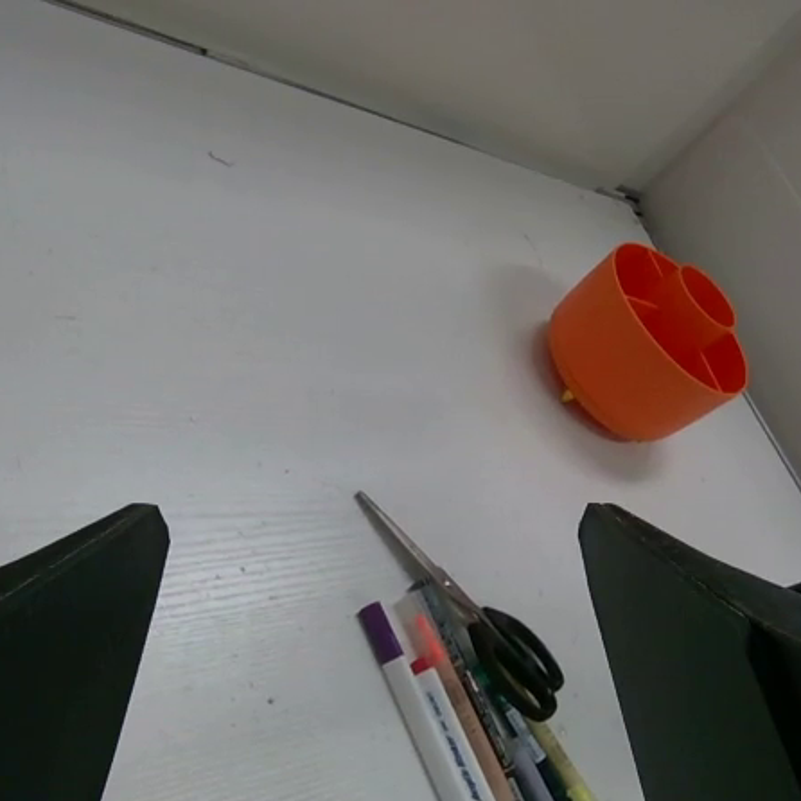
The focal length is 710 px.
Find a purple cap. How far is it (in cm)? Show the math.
Position in the image: (383, 642)
Opposite edges: (367, 606), (392, 659)
Span in pixels = √((392 - 367)² + (659 - 606)²) = 59 px
True span ≈ 2.9 cm
Depth = focal length · true span / span in pixels = 710 · 2.9 / 59 = 34.9 cm
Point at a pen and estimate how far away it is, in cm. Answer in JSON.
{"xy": [455, 800], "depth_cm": 33.0}
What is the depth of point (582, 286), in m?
0.55
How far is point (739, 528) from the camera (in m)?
0.62
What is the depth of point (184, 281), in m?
0.41
